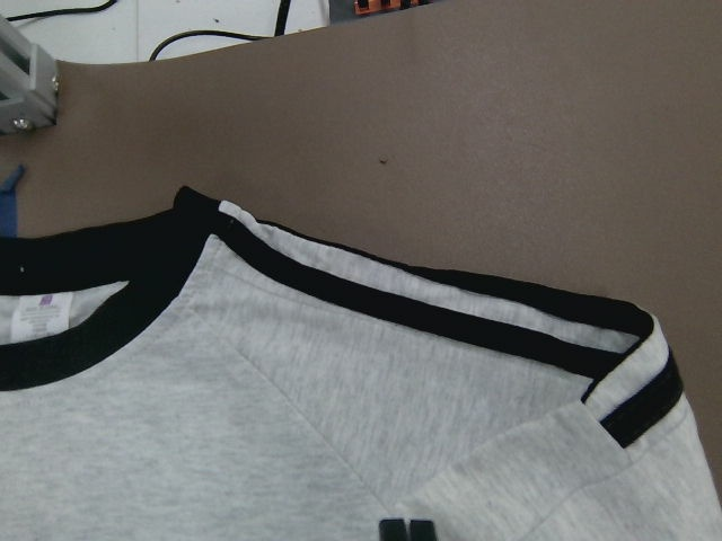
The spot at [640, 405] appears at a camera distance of 18.5 cm.
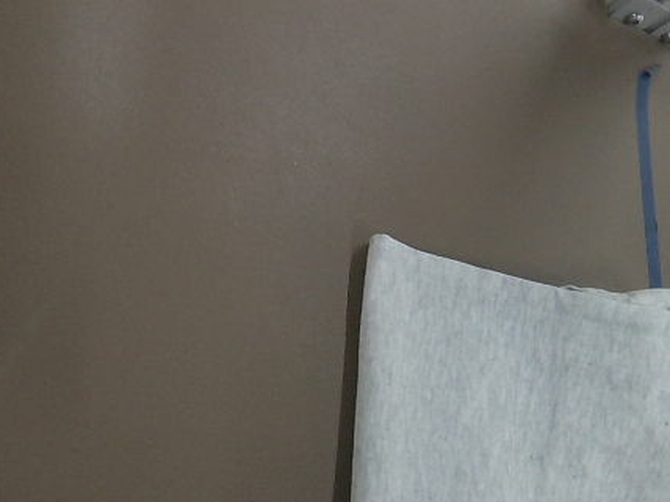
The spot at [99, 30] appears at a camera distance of 29.8 cm.
